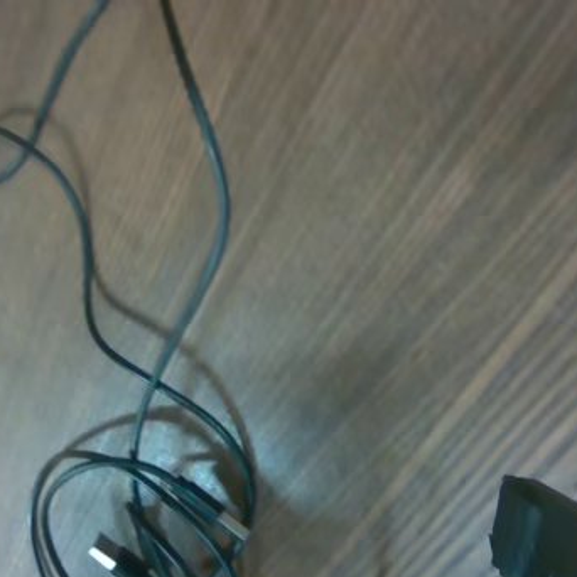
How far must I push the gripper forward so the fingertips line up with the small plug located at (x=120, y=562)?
approximately 3.9 in
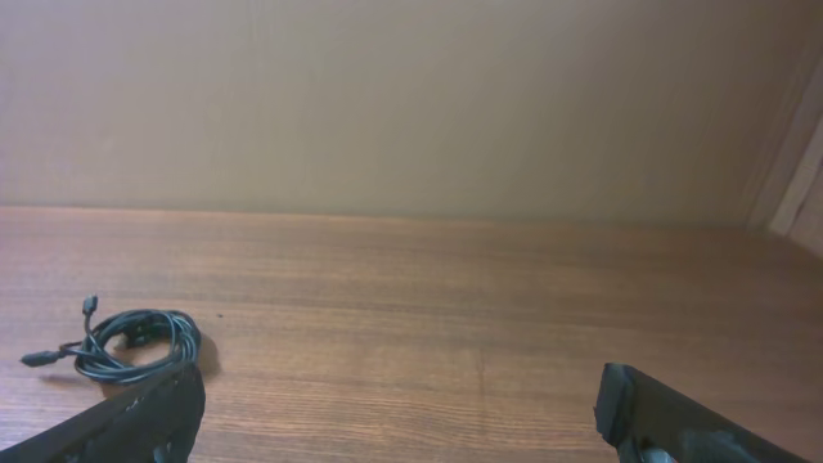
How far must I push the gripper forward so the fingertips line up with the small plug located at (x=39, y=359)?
approximately 7.5 in
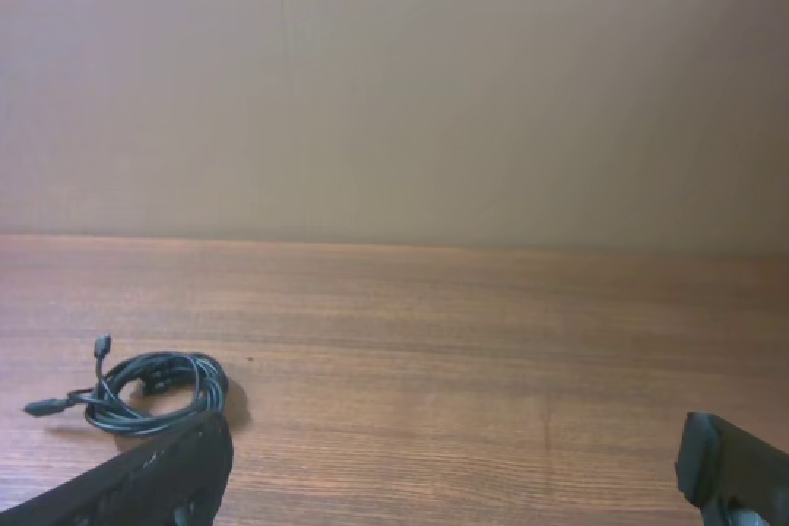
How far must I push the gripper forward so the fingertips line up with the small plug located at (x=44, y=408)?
approximately 7.4 in
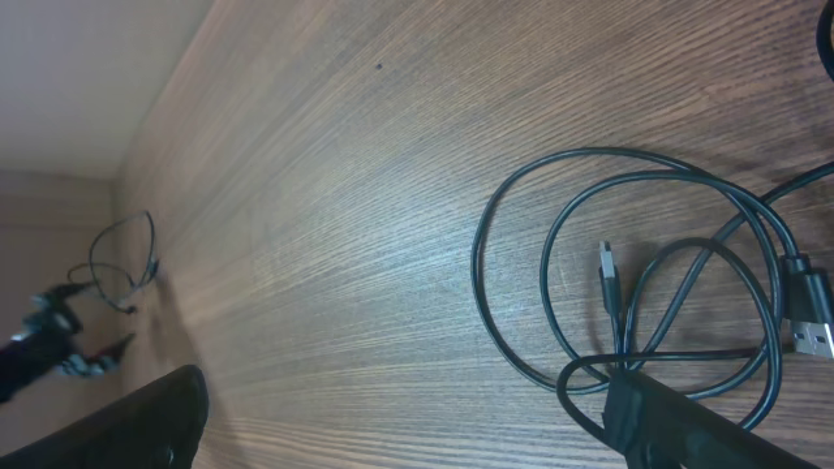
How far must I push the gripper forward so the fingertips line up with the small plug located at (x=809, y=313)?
approximately 1.7 in
